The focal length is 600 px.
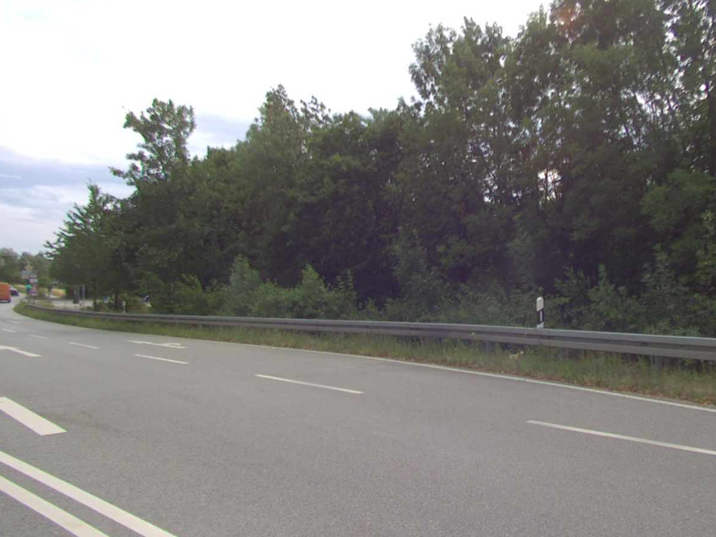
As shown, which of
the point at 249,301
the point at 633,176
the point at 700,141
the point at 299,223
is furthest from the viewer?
the point at 299,223

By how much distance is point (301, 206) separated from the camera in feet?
91.9

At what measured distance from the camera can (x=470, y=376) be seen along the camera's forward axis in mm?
10271

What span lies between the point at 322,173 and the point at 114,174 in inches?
420

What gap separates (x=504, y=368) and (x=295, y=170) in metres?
21.0

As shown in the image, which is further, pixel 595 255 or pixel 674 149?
pixel 595 255

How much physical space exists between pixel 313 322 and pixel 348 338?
144 cm

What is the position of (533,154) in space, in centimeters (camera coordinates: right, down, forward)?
(595, -373, 1993)

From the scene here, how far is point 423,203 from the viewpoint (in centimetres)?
2538

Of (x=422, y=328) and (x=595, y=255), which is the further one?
(x=595, y=255)

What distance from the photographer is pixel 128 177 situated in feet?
101

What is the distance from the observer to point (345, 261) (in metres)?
32.6

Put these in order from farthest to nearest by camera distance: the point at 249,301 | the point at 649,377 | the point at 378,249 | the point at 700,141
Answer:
the point at 378,249, the point at 249,301, the point at 700,141, the point at 649,377

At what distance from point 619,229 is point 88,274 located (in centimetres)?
3772

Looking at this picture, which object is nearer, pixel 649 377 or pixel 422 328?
pixel 649 377

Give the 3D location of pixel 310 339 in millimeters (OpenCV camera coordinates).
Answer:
(-1320, 1989, 17500)

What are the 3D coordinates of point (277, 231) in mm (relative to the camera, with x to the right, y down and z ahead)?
(-4122, -1874, 32120)

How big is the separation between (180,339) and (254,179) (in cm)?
1083

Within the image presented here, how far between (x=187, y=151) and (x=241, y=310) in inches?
469

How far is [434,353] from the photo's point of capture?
42.5 feet

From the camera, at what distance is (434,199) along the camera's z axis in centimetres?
2222

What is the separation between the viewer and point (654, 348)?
8.63m

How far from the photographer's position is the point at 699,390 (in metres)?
7.65
